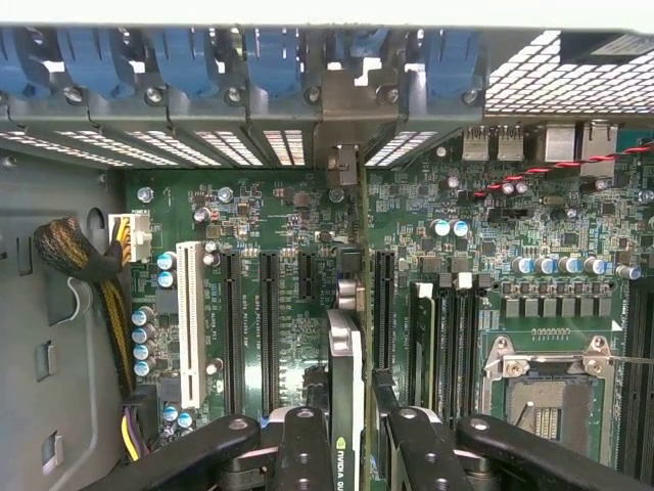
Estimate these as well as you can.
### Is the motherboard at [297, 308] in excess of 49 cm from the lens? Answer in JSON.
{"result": false}

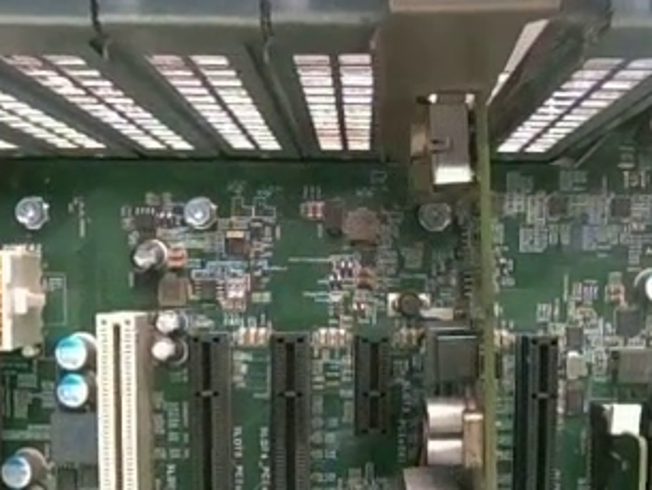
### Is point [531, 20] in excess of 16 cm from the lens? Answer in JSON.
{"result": false}

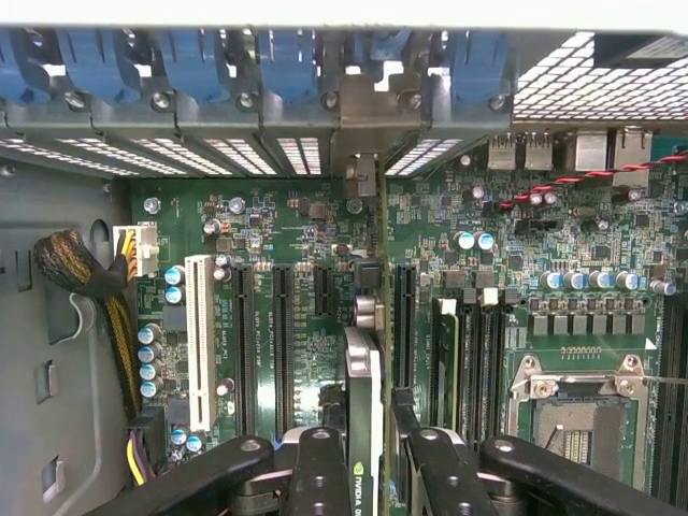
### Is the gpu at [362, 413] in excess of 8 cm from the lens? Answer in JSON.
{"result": true}

